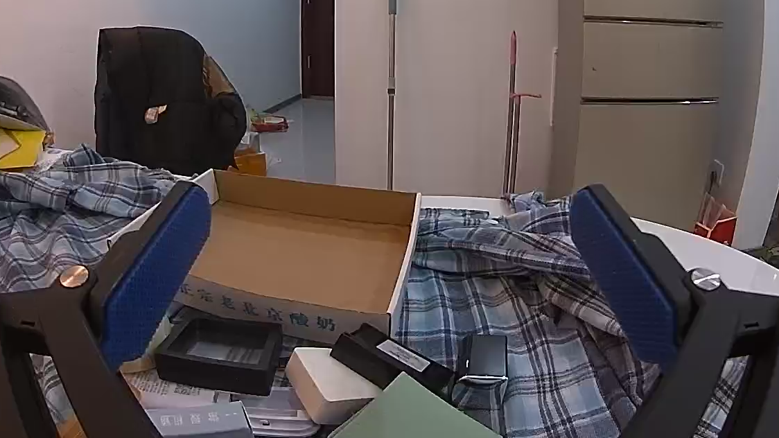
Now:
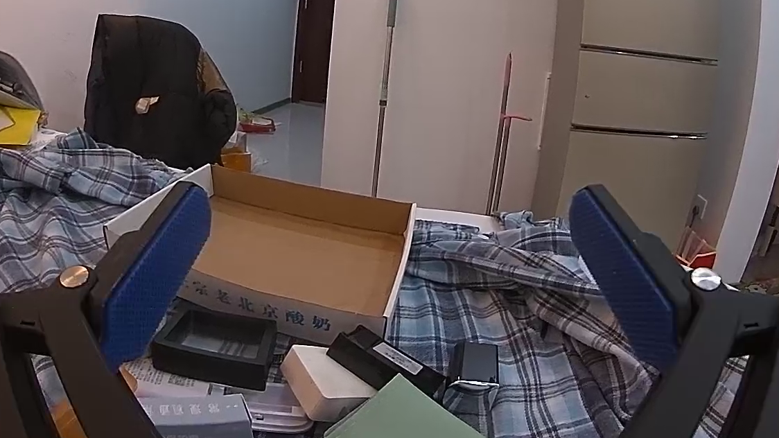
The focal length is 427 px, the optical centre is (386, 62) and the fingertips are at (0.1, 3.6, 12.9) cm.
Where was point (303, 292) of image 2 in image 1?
[307, 293]
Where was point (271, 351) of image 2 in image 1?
[275, 355]
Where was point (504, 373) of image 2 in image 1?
[515, 364]
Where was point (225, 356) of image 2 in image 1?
[230, 363]
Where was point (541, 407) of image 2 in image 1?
[555, 398]
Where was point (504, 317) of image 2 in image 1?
[515, 304]
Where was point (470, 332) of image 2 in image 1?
[480, 322]
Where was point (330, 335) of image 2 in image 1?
[334, 335]
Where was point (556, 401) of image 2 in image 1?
[570, 391]
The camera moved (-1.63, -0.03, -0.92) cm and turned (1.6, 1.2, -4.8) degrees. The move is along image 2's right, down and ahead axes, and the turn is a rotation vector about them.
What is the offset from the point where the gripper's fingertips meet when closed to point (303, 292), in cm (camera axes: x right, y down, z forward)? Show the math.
Match in image 1: (307, 293)
Lens distortion: too large to triangulate
Estimated depth ≈ 31.1 cm
Right of the camera ≈ -6.9 cm
Down from the camera ≈ 18.9 cm
From the fingertips = (right, down, depth) - fingertips = (-6.9, 18.9, 31.1) - (0.1, 3.6, 12.9) = (-7.0, 15.3, 18.2) cm
Between the fingers? no
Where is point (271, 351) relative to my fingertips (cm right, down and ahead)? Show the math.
Match in image 1: (275, 355)
Lens distortion: too large to triangulate
Estimated depth ≈ 21.9 cm
Right of the camera ≈ -7.4 cm
Down from the camera ≈ 18.4 cm
From the fingertips = (right, down, depth) - fingertips = (-7.4, 18.4, 21.9) - (0.1, 3.6, 12.9) = (-7.5, 14.8, 9.0) cm
Between the fingers? no
